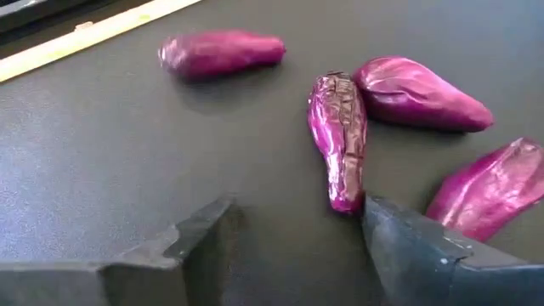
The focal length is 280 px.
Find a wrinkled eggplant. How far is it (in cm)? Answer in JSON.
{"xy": [338, 135], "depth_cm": 10.7}
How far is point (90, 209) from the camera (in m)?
0.111
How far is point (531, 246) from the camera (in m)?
0.102
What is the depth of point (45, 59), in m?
0.143
